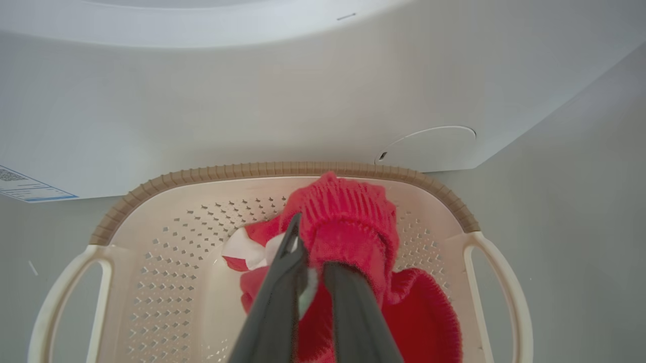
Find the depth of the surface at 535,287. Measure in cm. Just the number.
35.6
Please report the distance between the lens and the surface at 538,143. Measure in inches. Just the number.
17.5
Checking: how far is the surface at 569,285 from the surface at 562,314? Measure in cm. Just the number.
5.0
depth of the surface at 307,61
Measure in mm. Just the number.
182
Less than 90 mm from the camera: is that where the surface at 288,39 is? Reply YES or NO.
NO
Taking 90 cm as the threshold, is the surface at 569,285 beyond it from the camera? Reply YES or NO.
NO
